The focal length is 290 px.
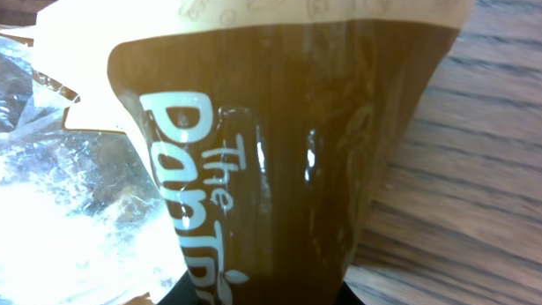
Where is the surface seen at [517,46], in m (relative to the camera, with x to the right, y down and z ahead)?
(0.059, -0.025, 0.068)

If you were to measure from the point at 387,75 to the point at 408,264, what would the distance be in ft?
0.19

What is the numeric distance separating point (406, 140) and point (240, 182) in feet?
0.16

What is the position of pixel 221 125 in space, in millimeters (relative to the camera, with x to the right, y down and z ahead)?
(-11, -6, 64)

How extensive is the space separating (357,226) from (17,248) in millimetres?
137

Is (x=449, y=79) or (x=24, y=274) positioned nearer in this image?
(x=449, y=79)

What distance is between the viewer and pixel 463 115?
7.4 centimetres

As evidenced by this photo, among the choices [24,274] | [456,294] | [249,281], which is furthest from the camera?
[24,274]

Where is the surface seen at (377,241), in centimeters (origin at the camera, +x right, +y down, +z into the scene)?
(3.4, 2.8, 9.0)

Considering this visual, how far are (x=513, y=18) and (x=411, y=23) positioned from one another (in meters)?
0.02

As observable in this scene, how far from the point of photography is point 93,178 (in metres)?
0.10

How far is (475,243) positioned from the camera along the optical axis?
0.270ft

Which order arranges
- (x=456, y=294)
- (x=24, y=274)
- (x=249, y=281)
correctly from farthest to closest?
(x=24, y=274), (x=456, y=294), (x=249, y=281)

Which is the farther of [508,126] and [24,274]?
[24,274]

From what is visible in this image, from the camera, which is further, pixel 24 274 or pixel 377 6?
pixel 24 274

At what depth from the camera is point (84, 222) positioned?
0.11m

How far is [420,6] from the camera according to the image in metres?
0.07

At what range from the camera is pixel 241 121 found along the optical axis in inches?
2.50

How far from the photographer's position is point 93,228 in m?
0.11

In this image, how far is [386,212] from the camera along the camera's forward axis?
87 millimetres

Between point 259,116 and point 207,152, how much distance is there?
1.4 centimetres

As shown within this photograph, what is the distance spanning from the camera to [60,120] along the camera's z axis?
0.10 m

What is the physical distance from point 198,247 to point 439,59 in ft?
0.24
